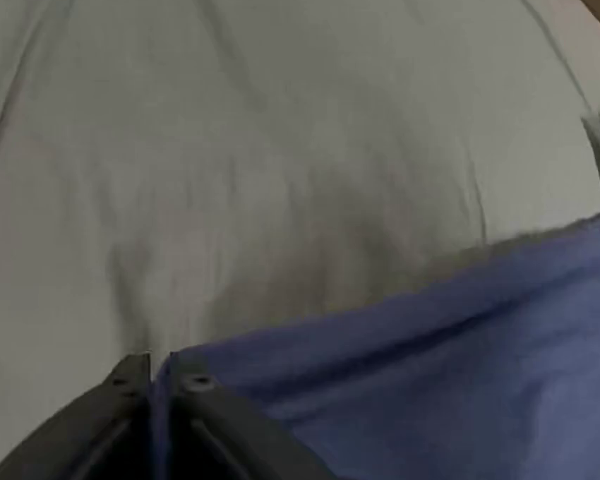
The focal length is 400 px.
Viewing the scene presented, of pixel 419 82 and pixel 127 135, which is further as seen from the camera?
pixel 419 82

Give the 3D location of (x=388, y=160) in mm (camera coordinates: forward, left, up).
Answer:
(215, -49, 41)

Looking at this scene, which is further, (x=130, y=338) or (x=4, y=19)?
(x=4, y=19)

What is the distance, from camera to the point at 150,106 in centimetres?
18.0

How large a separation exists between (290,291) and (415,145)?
0.386 feet

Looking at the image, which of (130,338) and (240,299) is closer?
(130,338)

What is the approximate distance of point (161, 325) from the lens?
0.144 metres

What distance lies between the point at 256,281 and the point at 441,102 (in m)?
0.179

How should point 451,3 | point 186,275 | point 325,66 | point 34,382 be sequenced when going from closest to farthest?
point 34,382 < point 186,275 < point 325,66 < point 451,3

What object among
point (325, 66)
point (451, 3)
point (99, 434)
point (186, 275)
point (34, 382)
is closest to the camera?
point (99, 434)

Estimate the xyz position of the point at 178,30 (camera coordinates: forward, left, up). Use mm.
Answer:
(208, 66, 125)

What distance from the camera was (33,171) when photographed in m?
0.147

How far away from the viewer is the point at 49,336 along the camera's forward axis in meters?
0.127

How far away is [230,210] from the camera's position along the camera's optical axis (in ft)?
0.565

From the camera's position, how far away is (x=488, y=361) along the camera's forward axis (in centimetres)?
20.2

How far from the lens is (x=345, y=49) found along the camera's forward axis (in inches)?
9.65

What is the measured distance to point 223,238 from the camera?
166 millimetres

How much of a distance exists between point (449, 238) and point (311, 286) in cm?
8.5

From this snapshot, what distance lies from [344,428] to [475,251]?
0.112 m

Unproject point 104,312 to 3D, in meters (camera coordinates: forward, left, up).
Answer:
(0.138, 0.072, -0.029)

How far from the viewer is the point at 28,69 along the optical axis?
0.166 m

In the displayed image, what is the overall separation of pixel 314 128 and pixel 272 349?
11.4 centimetres

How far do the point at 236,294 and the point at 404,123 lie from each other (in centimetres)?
14.5
